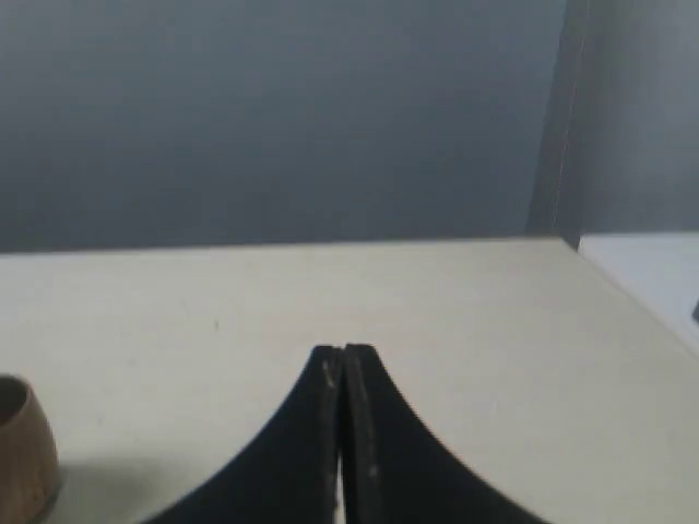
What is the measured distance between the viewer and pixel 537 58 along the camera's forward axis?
908mm

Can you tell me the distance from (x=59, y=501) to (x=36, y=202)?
671mm

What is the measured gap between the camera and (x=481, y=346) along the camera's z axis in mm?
506

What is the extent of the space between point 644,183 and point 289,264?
64.7 cm

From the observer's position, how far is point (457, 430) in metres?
0.408

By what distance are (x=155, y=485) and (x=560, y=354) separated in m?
0.356

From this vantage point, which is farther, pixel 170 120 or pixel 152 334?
pixel 170 120

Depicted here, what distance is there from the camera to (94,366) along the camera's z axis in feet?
1.563

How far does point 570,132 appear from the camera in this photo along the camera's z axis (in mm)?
990

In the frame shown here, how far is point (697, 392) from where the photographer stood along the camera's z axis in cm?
45.2

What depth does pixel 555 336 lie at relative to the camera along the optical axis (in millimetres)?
524

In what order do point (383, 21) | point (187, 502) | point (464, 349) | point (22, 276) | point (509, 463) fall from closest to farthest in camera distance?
point (187, 502) < point (509, 463) < point (464, 349) < point (22, 276) < point (383, 21)

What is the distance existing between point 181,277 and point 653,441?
48.6 cm

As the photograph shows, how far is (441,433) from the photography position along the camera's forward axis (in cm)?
40.4

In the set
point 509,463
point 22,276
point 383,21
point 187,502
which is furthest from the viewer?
point 383,21

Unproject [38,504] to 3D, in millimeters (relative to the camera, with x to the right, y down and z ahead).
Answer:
(-185, 158, 323)

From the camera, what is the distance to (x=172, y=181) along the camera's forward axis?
0.901 m

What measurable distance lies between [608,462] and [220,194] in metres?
0.710

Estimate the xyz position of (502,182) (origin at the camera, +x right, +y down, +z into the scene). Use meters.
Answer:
(0.283, -0.104, 0.985)

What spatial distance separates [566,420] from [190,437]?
28.6 cm

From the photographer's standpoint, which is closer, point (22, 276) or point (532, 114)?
point (22, 276)

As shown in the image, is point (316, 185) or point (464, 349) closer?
point (464, 349)

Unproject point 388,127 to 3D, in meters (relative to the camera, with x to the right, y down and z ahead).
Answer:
(0.068, -0.191, 0.911)
